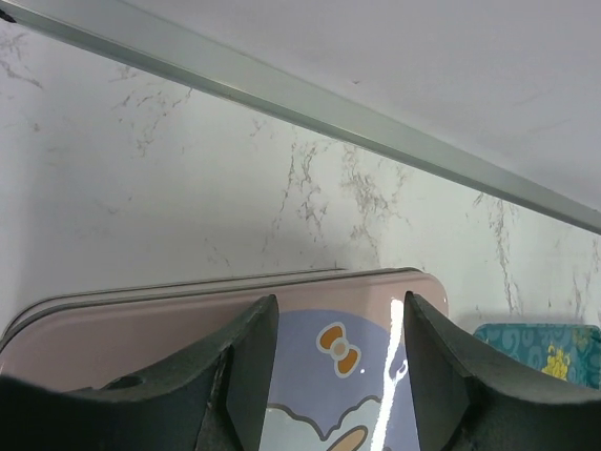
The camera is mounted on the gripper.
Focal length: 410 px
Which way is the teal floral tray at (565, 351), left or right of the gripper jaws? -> Right.
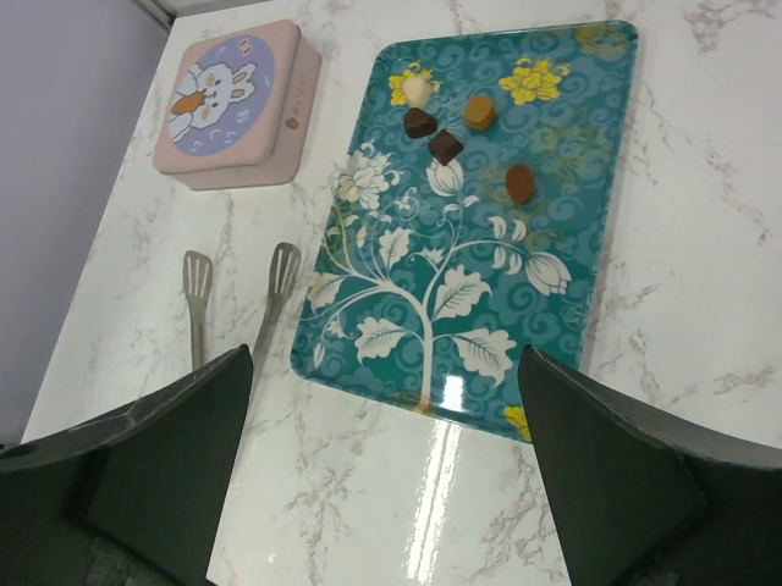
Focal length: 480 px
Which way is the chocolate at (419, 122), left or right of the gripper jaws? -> Right.
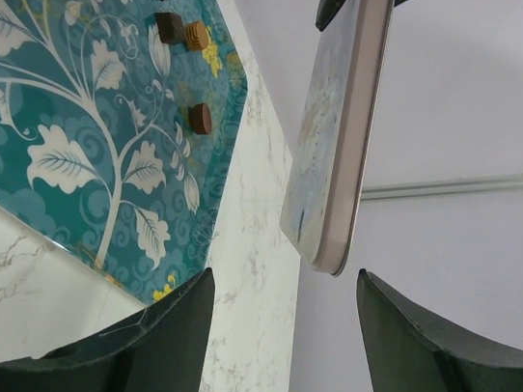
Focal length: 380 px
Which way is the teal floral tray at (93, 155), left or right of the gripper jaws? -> Left.
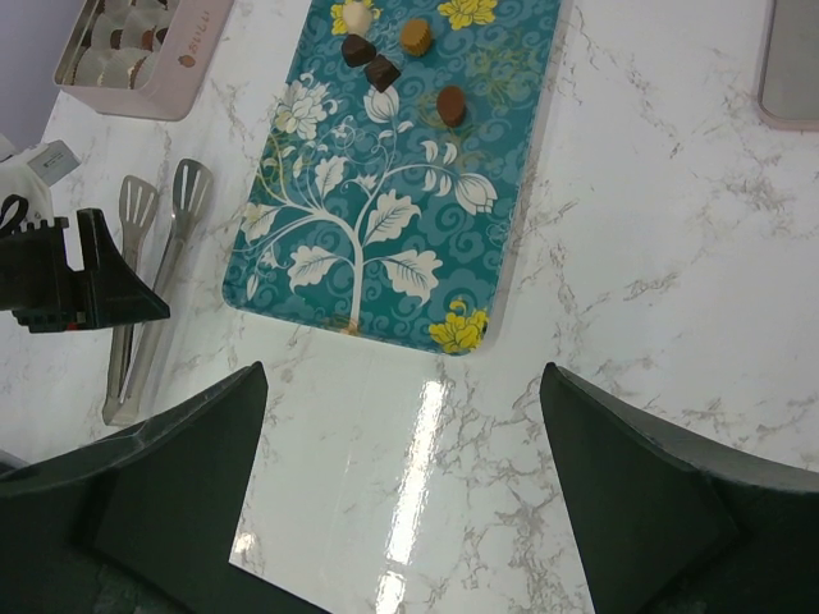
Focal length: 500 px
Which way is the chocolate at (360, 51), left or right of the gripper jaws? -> Left.
